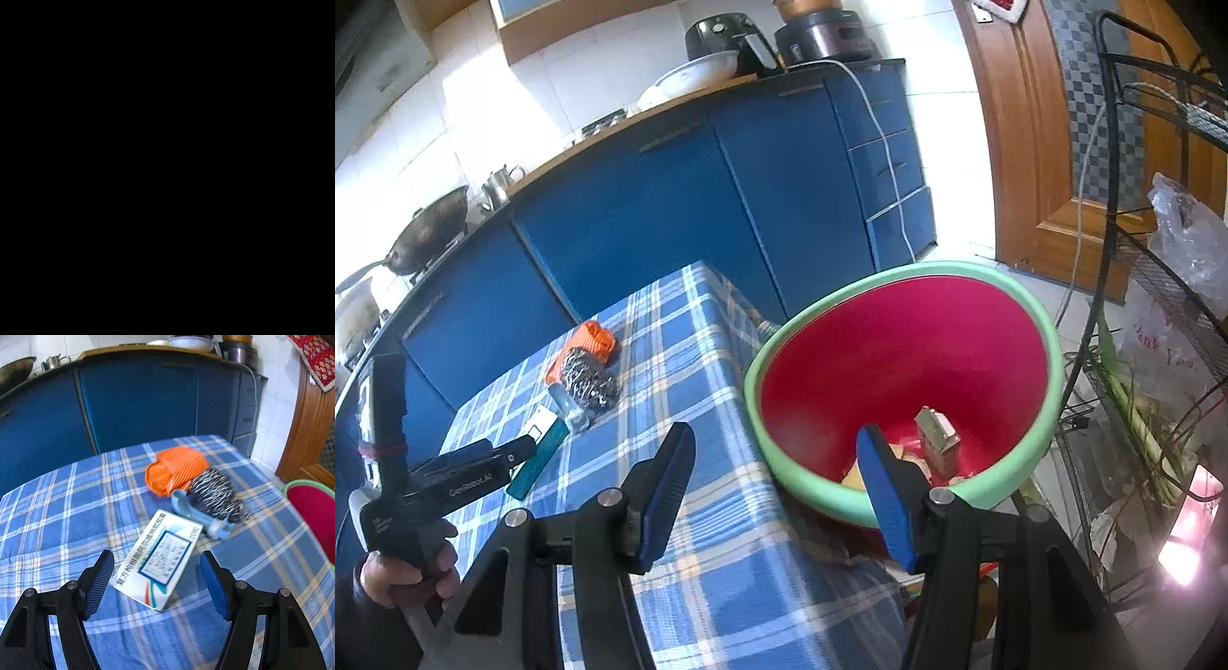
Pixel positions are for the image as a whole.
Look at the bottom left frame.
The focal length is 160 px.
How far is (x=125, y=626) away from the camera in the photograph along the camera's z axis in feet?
0.335

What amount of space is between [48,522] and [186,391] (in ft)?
2.123

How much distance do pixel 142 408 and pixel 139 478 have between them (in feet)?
1.257

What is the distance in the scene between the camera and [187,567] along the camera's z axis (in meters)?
0.141

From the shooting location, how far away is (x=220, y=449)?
0.290 meters

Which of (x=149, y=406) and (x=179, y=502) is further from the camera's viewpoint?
(x=149, y=406)

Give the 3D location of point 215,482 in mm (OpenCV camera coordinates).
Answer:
(50, -21, 159)

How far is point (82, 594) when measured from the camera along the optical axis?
6.2cm

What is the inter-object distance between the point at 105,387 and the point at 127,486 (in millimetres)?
368

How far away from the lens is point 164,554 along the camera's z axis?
13.1 centimetres

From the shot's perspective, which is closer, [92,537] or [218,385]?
[92,537]

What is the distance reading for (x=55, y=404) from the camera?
29.5 centimetres

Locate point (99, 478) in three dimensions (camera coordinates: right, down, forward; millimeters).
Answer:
(-112, -41, 243)

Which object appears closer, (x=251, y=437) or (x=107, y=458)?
(x=107, y=458)

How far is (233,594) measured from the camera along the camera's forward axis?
0.068m

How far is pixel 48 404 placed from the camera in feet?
0.916

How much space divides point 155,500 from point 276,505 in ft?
0.562
